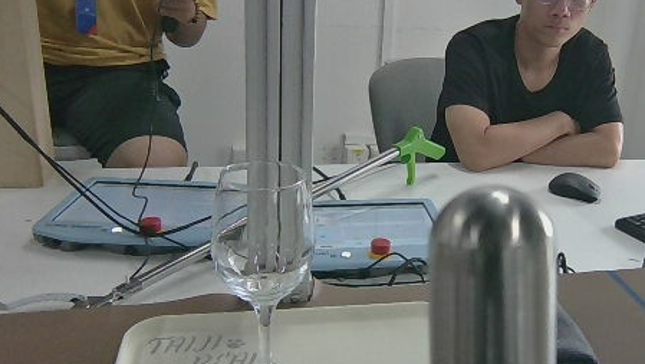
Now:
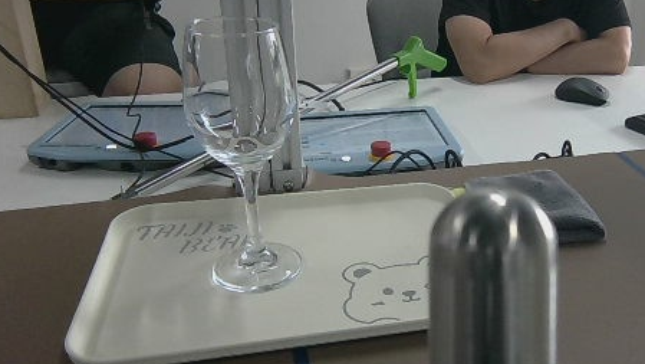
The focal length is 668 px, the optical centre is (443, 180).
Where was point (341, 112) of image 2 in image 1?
[342, 201]
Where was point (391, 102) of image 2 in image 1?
[390, 188]
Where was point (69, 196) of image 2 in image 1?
[73, 280]
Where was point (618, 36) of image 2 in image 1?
[610, 132]
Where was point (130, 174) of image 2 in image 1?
[133, 259]
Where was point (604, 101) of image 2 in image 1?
[595, 198]
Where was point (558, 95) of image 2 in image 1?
[551, 189]
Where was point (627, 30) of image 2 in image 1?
[618, 126]
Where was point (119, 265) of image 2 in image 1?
out of view
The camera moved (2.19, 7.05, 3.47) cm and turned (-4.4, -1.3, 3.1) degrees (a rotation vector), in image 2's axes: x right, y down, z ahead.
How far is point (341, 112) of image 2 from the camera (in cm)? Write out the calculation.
Match in image 1: (342, 201)
Lens distortion: small
Corrected for the turn = (342, 201) rotated by (4.4, 1.3, -3.1) degrees = (357, 155)
Parallax in y = 155 - 112 = 43 px
Pixels from centre = 155 - 180 = -25 px
Depth = (focal length * move down - pixels from centre * move ahead) / parallax = (668 * 7.05 - (-25) * 3.47) / 43 = (4709.4 - (-86.75)) / 43 = 4796.15 / 43 = 111.5 cm
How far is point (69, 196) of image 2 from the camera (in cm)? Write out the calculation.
Match in image 1: (73, 280)
Lens distortion: small
Corrected for the turn = (73, 280) rotated by (4.4, 1.3, -3.1) degrees = (100, 246)
Parallax in y = 246 - 196 = 50 px
Pixels from centre = 246 - 180 = 66 px
Depth = (focal length * move down - pixels from centre * move ahead) / parallax = (668 * 7.05 - 66 * 3.47) / 50 = (4709.4 - 229.02) / 50 = 4480.38 / 50 = 89.6 cm
